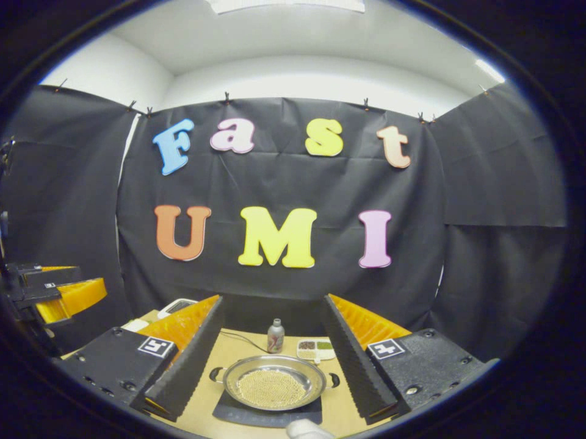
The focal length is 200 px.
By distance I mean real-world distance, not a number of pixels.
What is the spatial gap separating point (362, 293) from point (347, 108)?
49.06 inches

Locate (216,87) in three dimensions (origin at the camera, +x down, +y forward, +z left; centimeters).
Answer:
(-119.4, 113.1, 56.3)

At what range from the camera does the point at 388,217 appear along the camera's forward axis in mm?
937

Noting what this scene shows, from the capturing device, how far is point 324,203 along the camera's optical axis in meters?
0.98

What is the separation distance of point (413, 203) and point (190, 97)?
178.3cm

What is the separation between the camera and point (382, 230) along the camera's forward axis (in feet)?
3.05

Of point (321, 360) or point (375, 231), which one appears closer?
point (321, 360)

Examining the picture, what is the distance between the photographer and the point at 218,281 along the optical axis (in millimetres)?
899

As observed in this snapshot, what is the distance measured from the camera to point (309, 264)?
3.048 ft

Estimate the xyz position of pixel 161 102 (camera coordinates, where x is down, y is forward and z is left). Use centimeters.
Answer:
(-119.5, 113.2, 110.8)

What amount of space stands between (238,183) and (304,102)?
0.75 m

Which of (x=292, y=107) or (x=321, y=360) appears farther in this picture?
(x=292, y=107)

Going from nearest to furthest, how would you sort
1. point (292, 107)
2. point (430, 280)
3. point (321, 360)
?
point (321, 360)
point (430, 280)
point (292, 107)

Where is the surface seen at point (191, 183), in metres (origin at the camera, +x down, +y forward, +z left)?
(-0.229, 0.961, 0.547)

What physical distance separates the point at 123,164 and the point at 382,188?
1676 millimetres

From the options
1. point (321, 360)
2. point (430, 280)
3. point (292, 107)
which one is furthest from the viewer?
point (292, 107)

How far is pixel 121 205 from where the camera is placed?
89.8 cm

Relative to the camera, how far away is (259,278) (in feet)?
2.99

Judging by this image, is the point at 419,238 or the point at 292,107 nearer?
the point at 419,238

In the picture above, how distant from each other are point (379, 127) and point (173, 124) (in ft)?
4.44

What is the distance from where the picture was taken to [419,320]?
2.762 feet

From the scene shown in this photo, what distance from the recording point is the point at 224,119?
102.5cm

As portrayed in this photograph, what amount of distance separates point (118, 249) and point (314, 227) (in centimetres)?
119.8
